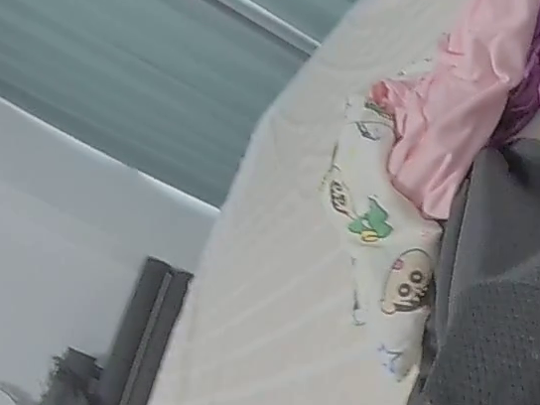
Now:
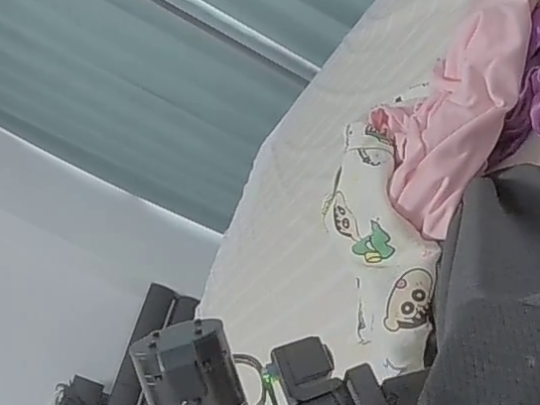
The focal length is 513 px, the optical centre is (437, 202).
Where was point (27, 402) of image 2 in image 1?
[20, 376]
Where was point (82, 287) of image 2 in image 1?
[77, 259]
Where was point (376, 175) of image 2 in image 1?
[375, 150]
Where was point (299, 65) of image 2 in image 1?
[301, 39]
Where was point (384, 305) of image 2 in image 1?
[380, 286]
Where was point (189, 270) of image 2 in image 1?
[184, 244]
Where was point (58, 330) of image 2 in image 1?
[51, 301]
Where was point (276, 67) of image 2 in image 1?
[278, 40]
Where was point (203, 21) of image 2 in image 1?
out of view
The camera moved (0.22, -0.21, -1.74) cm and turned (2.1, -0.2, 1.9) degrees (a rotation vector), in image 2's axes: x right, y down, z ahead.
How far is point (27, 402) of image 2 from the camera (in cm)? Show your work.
Match in image 1: (20, 376)
Lens distortion: too large to triangulate
Estimated depth ≈ 223.4 cm
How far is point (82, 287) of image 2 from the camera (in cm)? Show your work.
Match in image 1: (77, 259)
Lens distortion: too large to triangulate
Estimated depth ≈ 265.5 cm
